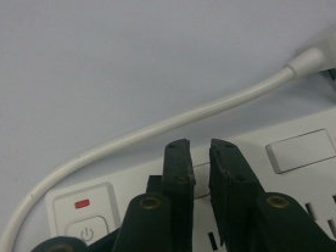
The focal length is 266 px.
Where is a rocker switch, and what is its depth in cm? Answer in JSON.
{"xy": [301, 150], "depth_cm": 12.0}
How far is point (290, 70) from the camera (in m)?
0.134
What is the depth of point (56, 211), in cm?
12.0
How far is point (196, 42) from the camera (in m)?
0.169
